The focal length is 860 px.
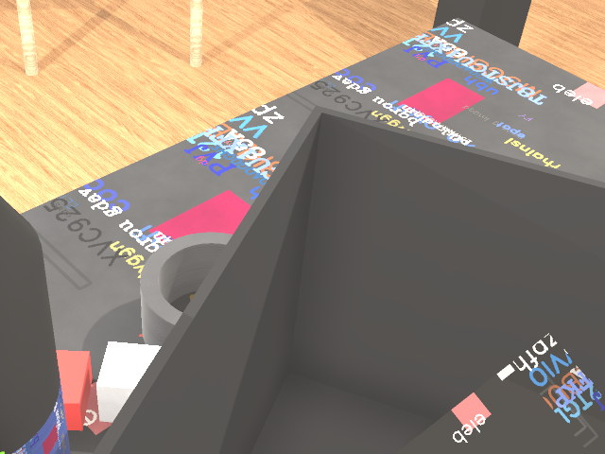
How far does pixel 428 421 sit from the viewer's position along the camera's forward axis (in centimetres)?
58.6

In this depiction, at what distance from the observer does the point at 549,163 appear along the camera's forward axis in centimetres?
84.0

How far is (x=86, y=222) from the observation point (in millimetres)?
711

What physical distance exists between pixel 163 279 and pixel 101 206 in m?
0.138

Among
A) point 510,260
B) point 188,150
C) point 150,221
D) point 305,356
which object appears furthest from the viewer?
point 188,150

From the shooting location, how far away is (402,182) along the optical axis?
18.77 inches

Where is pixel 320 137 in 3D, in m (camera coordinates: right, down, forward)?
(0.010, -0.049, 0.477)

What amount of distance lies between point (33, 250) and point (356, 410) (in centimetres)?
30.9

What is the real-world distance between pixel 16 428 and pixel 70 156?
1.470m

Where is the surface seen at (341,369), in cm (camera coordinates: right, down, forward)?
(2.7, 9.7, 58.7)

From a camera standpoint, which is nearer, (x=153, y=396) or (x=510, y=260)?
(x=153, y=396)

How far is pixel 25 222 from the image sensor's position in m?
0.347

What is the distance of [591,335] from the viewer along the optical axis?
1.633 feet

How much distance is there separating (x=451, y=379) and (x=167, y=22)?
184.5cm

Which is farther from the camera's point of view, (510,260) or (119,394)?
(119,394)

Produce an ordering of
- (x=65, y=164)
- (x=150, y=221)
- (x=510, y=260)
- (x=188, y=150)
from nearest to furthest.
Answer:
(x=510, y=260)
(x=150, y=221)
(x=188, y=150)
(x=65, y=164)

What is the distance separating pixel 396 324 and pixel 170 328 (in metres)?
0.151

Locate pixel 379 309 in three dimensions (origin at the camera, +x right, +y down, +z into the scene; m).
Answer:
(0.048, 0.052, 0.541)

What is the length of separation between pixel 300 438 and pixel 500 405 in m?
0.173

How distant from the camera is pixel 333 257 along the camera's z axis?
52.8 centimetres

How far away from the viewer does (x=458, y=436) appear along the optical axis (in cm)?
43.2

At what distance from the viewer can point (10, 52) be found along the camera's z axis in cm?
205.0
